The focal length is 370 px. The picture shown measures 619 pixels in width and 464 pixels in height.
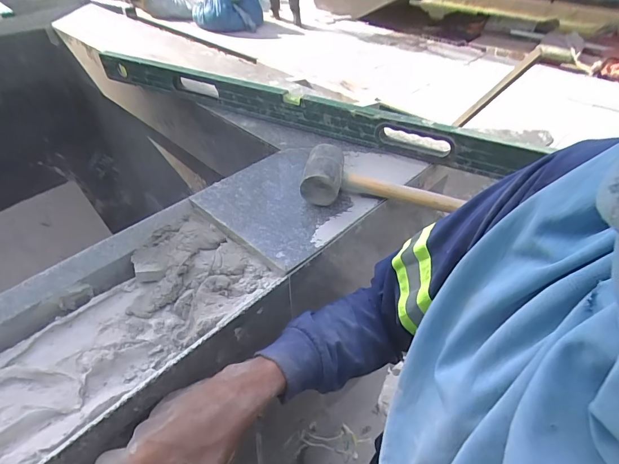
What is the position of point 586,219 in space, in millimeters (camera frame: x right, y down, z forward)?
(149, -7, 196)

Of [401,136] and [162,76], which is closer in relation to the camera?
[401,136]

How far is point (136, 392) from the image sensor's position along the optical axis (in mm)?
328

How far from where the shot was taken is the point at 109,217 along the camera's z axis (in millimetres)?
1626

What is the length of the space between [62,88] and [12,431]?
1.218 m

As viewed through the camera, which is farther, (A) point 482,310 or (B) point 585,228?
(A) point 482,310

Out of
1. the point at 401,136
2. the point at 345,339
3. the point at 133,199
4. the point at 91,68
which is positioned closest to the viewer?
the point at 345,339

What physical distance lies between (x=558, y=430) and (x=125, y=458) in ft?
1.012

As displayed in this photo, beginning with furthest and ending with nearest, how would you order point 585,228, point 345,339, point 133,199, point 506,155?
point 133,199 → point 506,155 → point 345,339 → point 585,228

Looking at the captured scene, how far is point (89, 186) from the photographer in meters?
1.493

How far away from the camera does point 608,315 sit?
159 millimetres

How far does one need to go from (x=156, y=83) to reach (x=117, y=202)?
0.978 meters

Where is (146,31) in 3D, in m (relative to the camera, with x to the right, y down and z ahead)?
(-0.453, -0.558, 1.018)

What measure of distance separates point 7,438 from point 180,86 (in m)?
0.642

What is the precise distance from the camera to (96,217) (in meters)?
1.523

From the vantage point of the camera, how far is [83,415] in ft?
1.131

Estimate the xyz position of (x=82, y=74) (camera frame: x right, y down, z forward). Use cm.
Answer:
(-71.4, -49.6, 115.0)

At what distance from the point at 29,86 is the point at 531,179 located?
147.0 cm

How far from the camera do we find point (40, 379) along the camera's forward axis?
14.90 inches

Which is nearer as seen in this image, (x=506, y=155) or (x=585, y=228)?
(x=585, y=228)

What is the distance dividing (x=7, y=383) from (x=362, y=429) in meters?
1.205

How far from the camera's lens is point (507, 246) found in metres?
0.241

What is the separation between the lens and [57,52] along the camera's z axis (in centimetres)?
116.8
